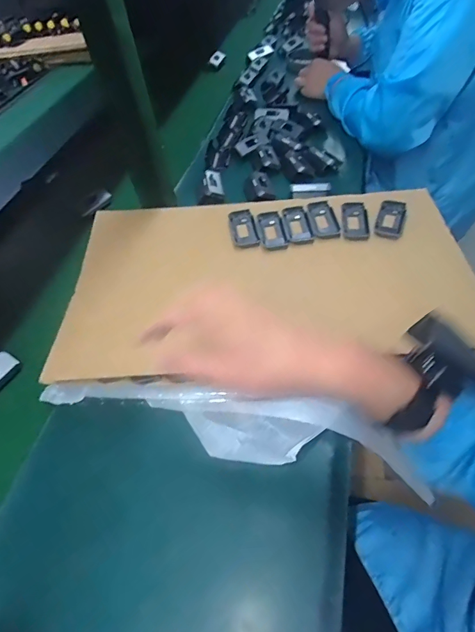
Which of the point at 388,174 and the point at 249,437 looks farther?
the point at 388,174

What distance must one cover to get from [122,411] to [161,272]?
0.198 metres

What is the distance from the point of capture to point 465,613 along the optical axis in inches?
17.19

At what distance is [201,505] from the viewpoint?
0.434 metres

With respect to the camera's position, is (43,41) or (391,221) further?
(43,41)

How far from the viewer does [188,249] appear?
1.940 feet

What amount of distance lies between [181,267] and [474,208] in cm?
74.5

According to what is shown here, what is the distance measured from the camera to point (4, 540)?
403 millimetres

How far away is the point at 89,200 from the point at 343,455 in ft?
2.069

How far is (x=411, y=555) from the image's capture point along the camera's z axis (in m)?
0.514

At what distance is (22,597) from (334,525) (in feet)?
0.963

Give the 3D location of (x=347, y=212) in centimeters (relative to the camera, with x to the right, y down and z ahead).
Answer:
(16.3, -15.4, 59.6)

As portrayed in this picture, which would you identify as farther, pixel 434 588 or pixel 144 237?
pixel 144 237

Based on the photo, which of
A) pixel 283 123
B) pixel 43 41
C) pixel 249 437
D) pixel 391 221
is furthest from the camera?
pixel 43 41

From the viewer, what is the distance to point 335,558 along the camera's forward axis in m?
0.384

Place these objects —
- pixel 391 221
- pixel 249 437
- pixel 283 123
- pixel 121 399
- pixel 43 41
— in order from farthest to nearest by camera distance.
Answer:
pixel 43 41 > pixel 283 123 > pixel 391 221 > pixel 121 399 > pixel 249 437

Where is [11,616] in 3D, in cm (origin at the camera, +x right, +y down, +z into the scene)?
(-19.7, 26.2, 36.5)

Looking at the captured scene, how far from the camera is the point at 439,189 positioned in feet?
2.903

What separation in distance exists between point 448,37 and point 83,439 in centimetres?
78.3

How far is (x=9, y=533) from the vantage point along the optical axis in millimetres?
407

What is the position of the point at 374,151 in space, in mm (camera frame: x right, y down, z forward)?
(270, -323, 789)

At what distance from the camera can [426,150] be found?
809 mm

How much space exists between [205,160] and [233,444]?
55.6 centimetres
